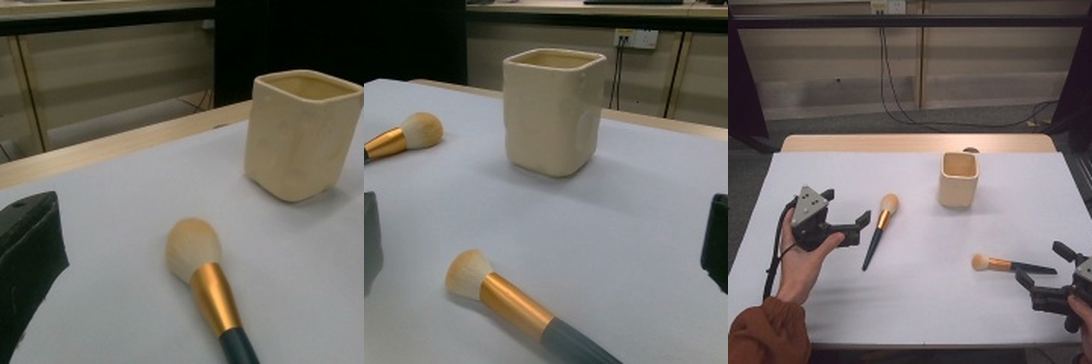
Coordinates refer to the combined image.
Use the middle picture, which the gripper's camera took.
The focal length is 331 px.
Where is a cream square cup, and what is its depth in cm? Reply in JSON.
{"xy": [554, 111], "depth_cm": 29.1}
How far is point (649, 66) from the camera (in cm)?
138.7
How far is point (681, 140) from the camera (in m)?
0.403
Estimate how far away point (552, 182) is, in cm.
32.7
